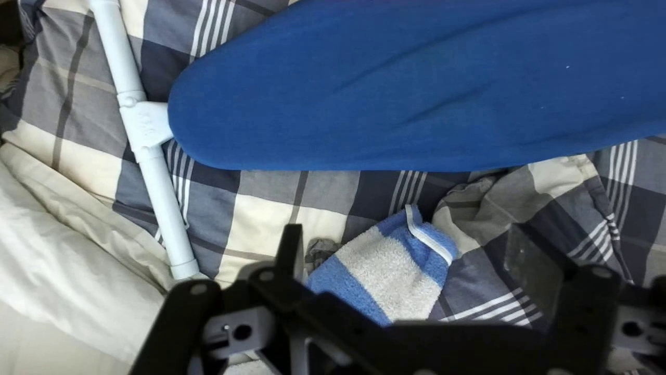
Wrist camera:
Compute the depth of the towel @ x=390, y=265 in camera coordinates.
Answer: 45.0 centimeters
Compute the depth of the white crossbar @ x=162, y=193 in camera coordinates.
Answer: 47.2 centimeters
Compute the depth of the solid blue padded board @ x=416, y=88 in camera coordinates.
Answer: 46.3 centimeters
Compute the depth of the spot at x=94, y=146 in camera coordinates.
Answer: 46.3 centimeters
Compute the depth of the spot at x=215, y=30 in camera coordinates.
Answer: 46.1 centimeters
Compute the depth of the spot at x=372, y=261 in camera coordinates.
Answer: 45.7 centimeters
